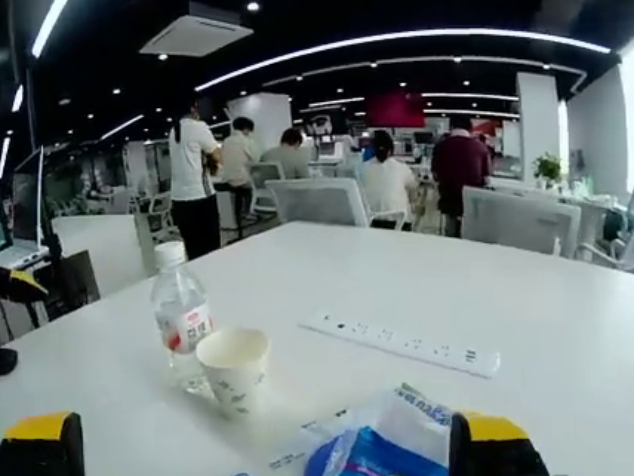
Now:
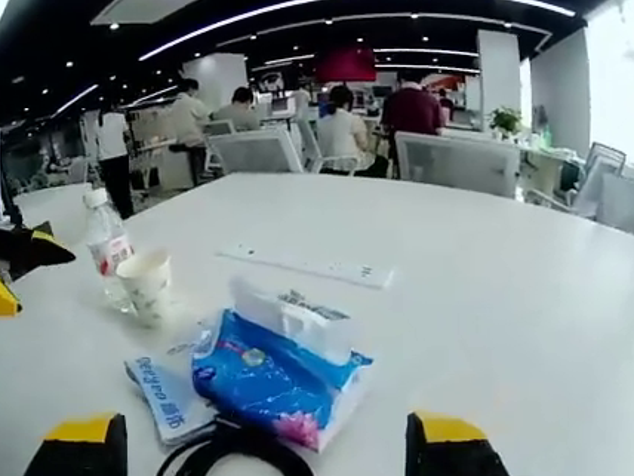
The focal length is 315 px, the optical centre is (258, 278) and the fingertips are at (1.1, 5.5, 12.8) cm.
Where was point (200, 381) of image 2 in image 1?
out of view
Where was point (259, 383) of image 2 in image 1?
out of view
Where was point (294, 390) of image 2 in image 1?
out of view
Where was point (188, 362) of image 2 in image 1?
out of view
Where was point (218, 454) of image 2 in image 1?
out of view
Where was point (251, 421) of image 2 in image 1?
out of view
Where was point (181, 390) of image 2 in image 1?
out of view
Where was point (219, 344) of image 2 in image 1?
[350, 467]
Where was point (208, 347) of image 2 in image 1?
[336, 471]
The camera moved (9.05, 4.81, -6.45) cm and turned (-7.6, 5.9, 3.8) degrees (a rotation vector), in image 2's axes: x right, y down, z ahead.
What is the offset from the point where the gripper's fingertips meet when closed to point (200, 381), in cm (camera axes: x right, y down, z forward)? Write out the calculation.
Same point in image 1: out of view, so can't triangulate
Estimated depth ≈ 25.9 cm
Right of the camera ≈ -5.0 cm
Down from the camera ≈ 9.0 cm
Offset = (right, down, depth) - fingertips = (-5.0, 9.0, 25.9) - (1.1, 5.5, 12.8) = (-6.1, 3.5, 13.1) cm
Would closing now pinch that exact spot? no
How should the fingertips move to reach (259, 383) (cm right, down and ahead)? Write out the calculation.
Same point in image 1: out of view, so can't triangulate
Estimated depth ≈ 23.7 cm
Right of the camera ≈ 0.1 cm
Down from the camera ≈ 8.3 cm
Offset = (right, down, depth) - fingertips = (0.1, 8.3, 23.7) - (1.1, 5.5, 12.8) = (-1.0, 2.8, 10.9) cm
Would closing now pinch that exact spot? no
